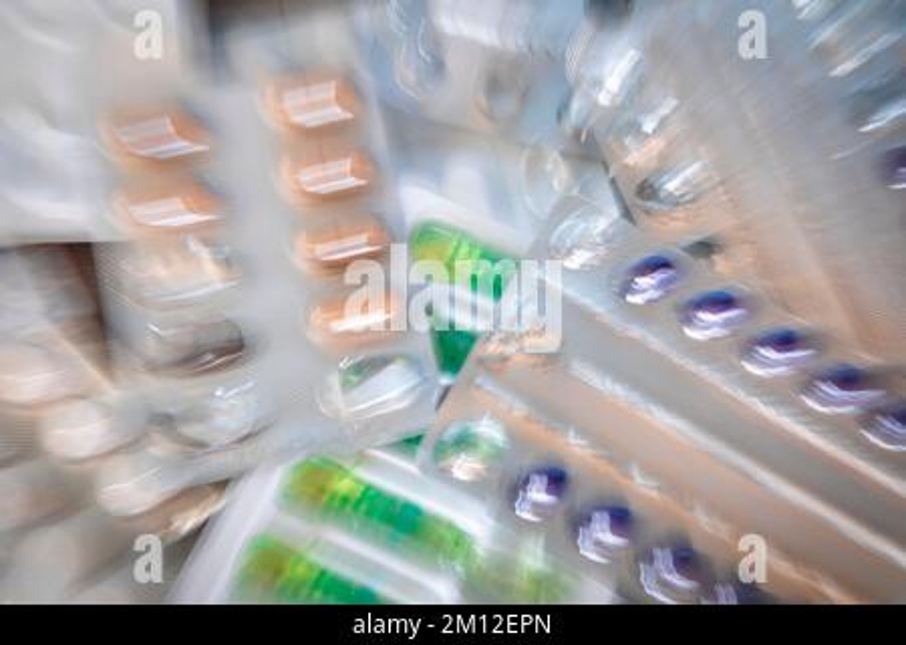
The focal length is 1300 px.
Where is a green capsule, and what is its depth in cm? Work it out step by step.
Location: (375, 510)
Endpoints: (288, 476), (472, 553)
Span in pixels = √((472 - 288)² + (553 - 476)²) = 199 px
True span ≈ 2.2 cm
Distance from the camera = focal length · true span / span in pixels = 1300 · 2.2 / 199 = 14.4 cm
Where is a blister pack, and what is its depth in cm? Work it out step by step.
Location: (367, 543)
Endpoints: (210, 531), (609, 591)
Span in pixels = √((609 - 210)² + (591 - 531)²) = 403 px
True span ≈ 4.4 cm
Distance from the camera = focal length · true span / span in pixels = 1300 · 4.4 / 403 = 14.2 cm
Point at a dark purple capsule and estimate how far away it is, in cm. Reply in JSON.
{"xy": [842, 390], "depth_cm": 13.3}
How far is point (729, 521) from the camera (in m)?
0.137
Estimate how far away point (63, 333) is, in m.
0.129
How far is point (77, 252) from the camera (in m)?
0.128
